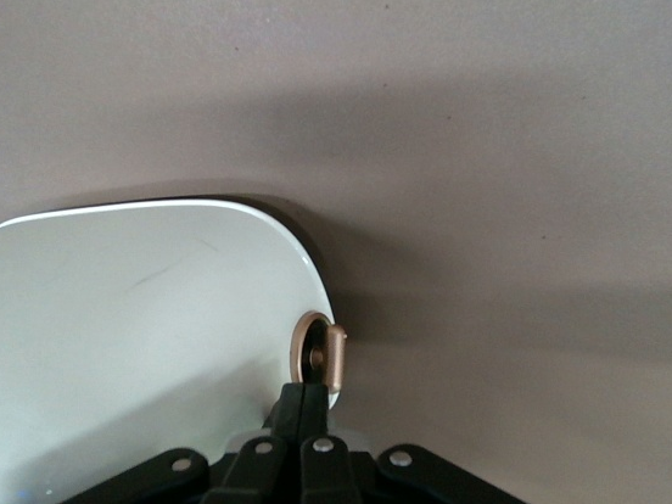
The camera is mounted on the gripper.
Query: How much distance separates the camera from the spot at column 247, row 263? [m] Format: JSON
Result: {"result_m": 0.180}
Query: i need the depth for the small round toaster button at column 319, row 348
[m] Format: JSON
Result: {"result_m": 0.196}
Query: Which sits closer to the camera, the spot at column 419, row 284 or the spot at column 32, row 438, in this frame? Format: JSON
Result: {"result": "spot at column 32, row 438"}
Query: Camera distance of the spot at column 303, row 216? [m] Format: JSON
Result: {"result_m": 0.220}
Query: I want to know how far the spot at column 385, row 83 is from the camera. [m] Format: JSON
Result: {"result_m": 0.183}
